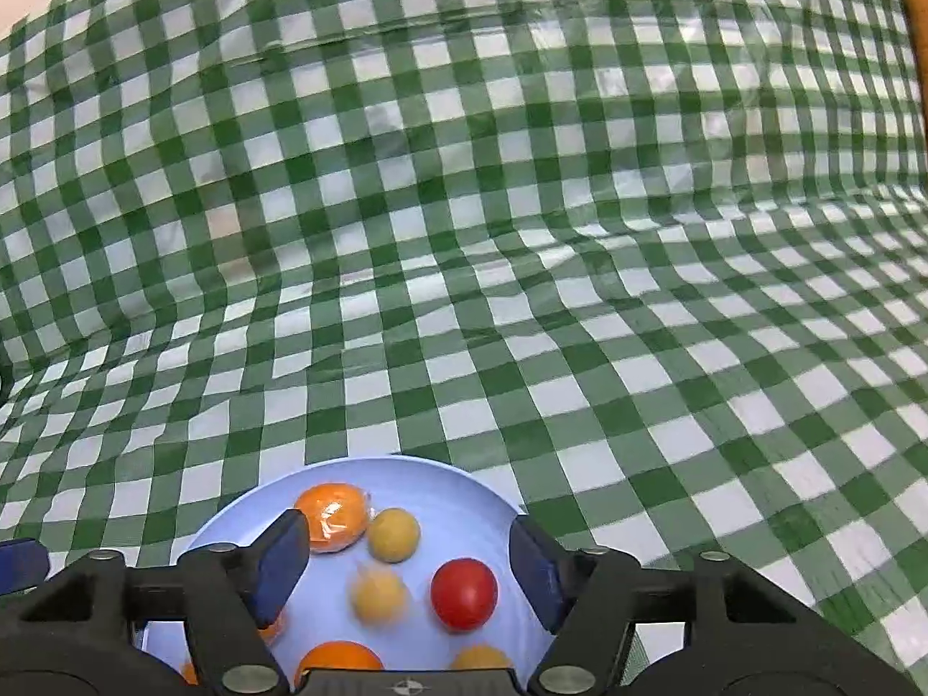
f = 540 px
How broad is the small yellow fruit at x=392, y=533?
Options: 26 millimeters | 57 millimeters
26 millimeters
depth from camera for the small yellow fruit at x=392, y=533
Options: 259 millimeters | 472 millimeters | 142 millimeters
259 millimeters
